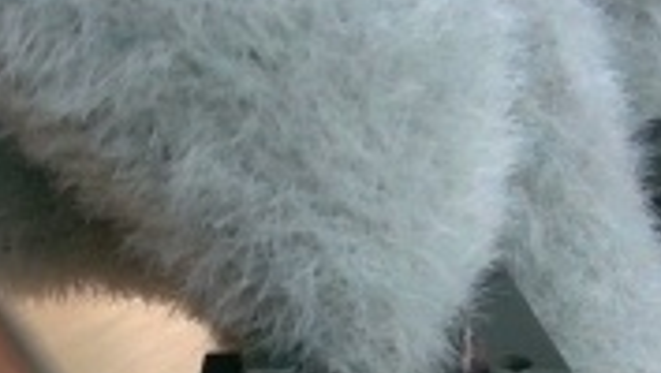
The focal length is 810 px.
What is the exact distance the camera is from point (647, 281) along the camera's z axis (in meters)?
0.099

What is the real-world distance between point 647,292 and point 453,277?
2.8 centimetres

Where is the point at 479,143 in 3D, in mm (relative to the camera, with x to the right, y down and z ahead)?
(15, -4, 86)

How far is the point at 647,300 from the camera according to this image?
99 millimetres

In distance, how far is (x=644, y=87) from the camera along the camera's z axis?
0.400 feet

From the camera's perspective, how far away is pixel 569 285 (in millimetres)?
97

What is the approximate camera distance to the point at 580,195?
0.313 feet

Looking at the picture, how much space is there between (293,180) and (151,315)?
25.0cm

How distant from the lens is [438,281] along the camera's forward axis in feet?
0.281

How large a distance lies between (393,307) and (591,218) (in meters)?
0.028

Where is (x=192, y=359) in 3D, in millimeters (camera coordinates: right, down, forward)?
(-54, 68, 308)

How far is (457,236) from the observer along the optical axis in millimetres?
86

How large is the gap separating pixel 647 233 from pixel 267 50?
0.176ft

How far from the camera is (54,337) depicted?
0.969 feet

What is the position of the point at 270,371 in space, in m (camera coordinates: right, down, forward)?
(-0.006, 0.019, 0.080)

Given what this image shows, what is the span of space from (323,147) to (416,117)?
1.0cm

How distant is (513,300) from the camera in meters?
0.092
